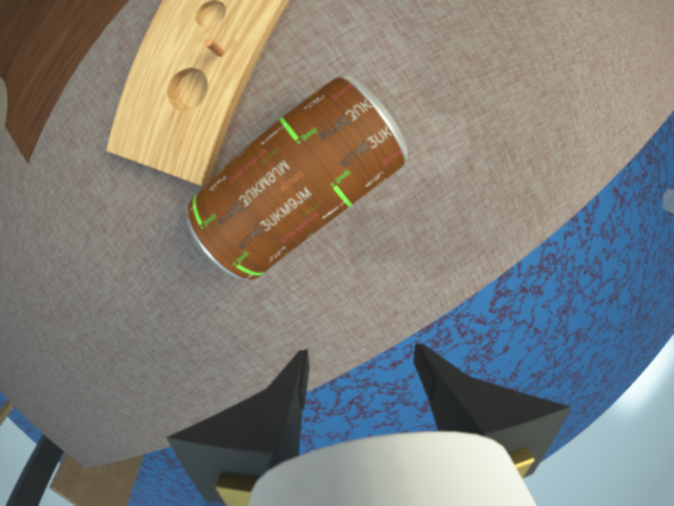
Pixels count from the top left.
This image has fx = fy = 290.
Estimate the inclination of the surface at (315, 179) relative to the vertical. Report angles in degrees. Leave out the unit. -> 82
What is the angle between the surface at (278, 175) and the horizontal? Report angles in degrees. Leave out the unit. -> 14
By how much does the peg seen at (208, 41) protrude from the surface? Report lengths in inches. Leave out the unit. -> 1
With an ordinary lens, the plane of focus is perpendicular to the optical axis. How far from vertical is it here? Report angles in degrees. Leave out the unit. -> 67
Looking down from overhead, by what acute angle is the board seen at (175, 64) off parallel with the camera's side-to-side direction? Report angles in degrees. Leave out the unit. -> 66
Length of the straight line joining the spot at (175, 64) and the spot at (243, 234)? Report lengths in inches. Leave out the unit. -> 5
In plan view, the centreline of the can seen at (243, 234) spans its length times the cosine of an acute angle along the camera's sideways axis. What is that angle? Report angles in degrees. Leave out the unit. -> 37
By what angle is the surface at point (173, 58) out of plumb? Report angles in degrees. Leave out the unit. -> 90
